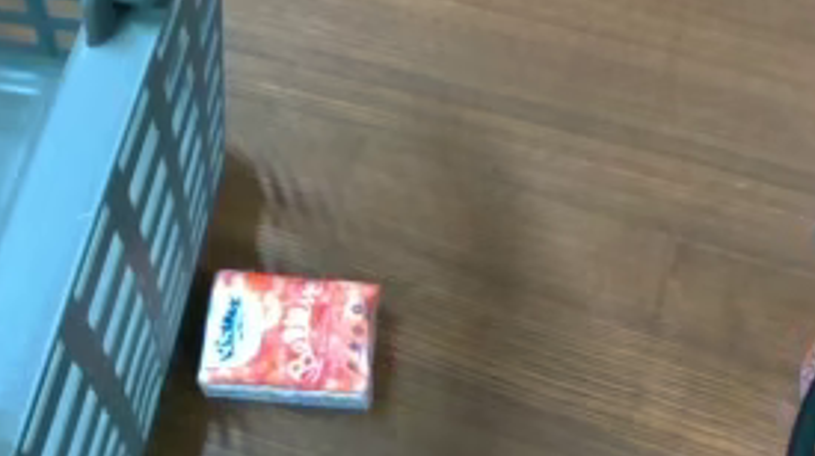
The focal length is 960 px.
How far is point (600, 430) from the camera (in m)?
0.423
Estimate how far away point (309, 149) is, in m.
0.495
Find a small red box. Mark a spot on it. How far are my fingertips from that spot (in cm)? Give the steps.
Where the fingertips would meet: at (389, 437), depth ≈ 9.5 cm
Small red box: at (288, 327), depth ≈ 41.3 cm
Ahead = object depth - fingertip depth = 41.3 - 9.5 = 31.8 cm
Right of the fingertips ≈ -4.6 cm
Down from the fingertips ≈ 6.5 cm
Straight-line distance = √(ahead² + right² + down²) = √(31.8² + (-4.6)² + 6.5²) = 32.8 cm
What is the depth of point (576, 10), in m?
0.551
